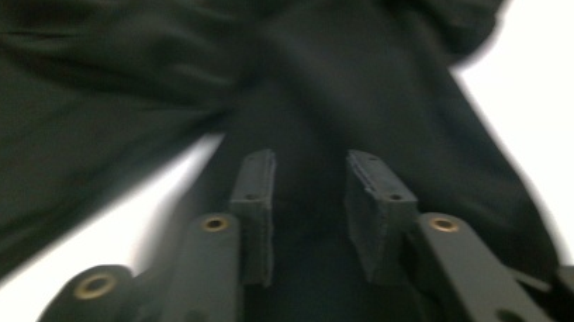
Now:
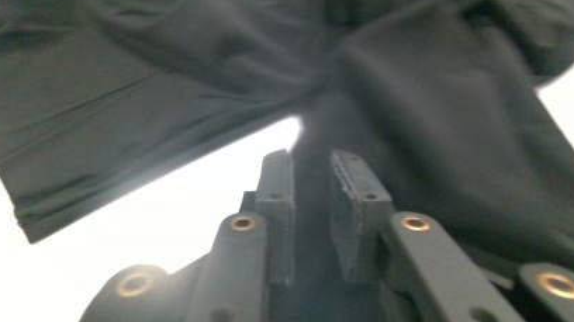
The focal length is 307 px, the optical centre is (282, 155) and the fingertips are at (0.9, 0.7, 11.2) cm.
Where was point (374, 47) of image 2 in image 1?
[304, 38]
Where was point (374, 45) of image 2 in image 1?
[304, 36]
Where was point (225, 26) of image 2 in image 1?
[158, 29]
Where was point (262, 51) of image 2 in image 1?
[195, 52]
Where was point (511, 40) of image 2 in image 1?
[430, 22]
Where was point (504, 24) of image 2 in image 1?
[423, 8]
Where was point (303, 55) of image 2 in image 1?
[233, 53]
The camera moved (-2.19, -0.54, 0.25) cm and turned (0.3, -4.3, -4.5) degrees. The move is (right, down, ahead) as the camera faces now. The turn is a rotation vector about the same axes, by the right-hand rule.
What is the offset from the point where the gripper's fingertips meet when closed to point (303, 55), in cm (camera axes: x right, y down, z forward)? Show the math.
Match in image 1: (233, 53)
Lens distortion: small
Corrected for the turn = (233, 53) rotated by (-0.3, 4.3, 4.5) degrees = (264, 53)
Parallax in x = 264 - 303 = -39 px
Pixels from centre = 264 - 282 = -18 px
Depth = (focal length * move right - pixels from centre * move ahead) / parallax = (307 * (-2.19) - (-18) * 0.25) / (-39) = (-672.33 - (-4.5)) / (-39) = -667.83 / (-39) = 17.1 cm
Right of the camera = (x - centre x) * depth / focal length = (303 - 282) * 17.1 / 307 = 1.2 cm
Down from the camera = (y - centre y) * depth / focal length = (55 - 155) * 17.1 / 307 = -5.6 cm
From the fingertips = (right, down, depth) - fingertips = (1.2, -5.6, 17.1) - (0.9, 0.7, 11.2) = (0.3, -6.3, 5.9) cm
Would the fingertips close on that exact spot? no
